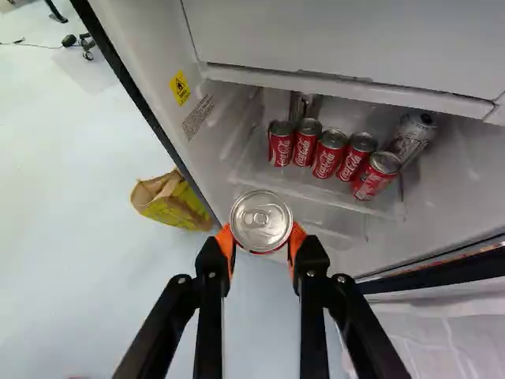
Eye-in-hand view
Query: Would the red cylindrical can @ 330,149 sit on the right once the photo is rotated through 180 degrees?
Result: No.
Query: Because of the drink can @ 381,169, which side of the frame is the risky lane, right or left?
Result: Right.
